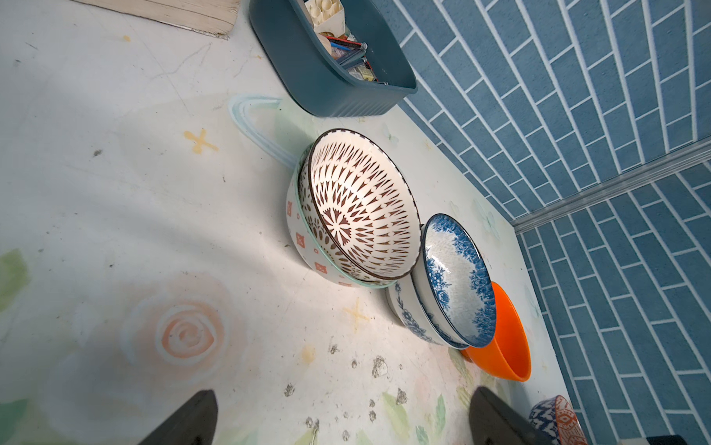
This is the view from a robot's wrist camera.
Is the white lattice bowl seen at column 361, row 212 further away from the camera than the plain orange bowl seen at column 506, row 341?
No.
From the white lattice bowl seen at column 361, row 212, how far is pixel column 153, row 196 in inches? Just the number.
6
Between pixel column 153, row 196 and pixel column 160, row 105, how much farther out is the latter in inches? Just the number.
1
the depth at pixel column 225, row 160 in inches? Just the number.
8
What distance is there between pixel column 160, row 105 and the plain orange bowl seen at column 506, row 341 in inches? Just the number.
17
